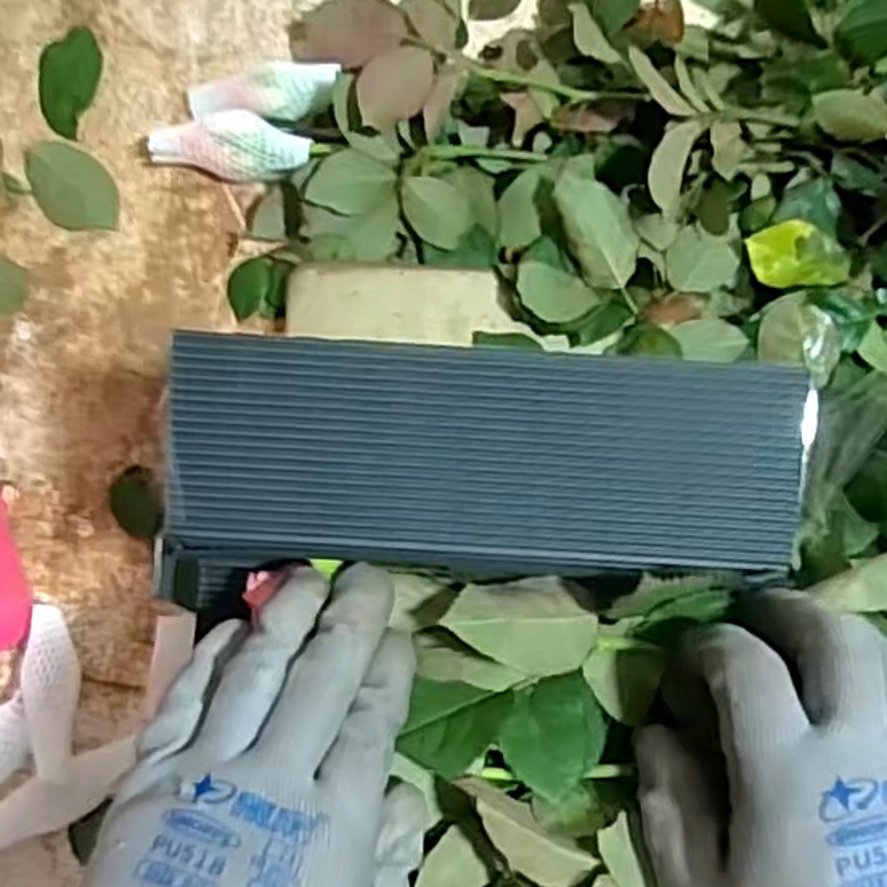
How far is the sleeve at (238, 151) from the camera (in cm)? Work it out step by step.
Edge pixels: (156, 129), (306, 164)
True size ≈ 8.2 cm
Apparent size = sqrt((306 - 156)^2 + (164 - 129)^2) = 154 px
Focal length ≈ 970 px
Depth = focal length * true size / apparent size = 970 * 8.2 / 154 = 51.6 cm
